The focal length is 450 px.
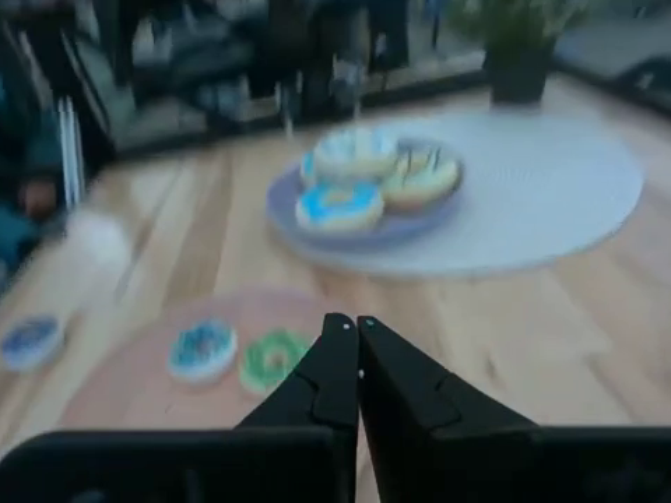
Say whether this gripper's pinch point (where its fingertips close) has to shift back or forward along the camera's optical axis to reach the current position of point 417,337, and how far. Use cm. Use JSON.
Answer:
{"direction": "forward", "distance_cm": 19.9}

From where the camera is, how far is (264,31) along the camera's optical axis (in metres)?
0.650

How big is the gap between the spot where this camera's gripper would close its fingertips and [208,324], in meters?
0.236

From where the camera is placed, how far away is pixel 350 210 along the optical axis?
15.55 inches

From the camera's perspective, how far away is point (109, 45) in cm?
25.4

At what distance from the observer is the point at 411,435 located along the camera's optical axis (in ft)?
0.213

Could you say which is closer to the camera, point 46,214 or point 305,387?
point 305,387

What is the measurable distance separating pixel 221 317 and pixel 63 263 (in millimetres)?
260

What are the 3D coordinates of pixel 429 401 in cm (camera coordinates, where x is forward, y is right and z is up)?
(6.6, 1.3, -2.2)

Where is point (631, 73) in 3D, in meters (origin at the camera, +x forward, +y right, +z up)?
(0.594, 0.375, 0.226)

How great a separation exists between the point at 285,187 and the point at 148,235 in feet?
0.535

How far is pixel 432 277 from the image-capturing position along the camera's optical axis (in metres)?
0.358

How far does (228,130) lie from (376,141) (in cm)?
35.8

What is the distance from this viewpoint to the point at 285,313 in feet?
1.075

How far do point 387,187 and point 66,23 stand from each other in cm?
53.9

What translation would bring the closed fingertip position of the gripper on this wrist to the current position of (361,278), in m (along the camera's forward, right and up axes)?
(0.262, 0.016, -0.003)

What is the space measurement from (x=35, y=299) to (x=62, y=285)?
2.7 cm

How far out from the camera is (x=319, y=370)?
0.248 ft

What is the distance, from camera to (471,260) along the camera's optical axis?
1.189ft

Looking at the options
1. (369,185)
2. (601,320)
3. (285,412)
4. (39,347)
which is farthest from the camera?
(369,185)

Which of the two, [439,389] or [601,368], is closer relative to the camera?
[439,389]

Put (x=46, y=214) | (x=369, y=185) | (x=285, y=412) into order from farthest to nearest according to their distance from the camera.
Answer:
(x=46, y=214)
(x=369, y=185)
(x=285, y=412)

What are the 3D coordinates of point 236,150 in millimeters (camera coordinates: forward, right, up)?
(683, -150, 153)

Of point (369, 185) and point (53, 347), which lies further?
point (369, 185)

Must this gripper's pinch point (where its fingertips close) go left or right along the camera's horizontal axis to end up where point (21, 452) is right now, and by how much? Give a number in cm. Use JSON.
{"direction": "left", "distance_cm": 2.9}

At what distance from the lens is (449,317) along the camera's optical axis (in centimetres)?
31.9

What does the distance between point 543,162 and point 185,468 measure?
0.508 m
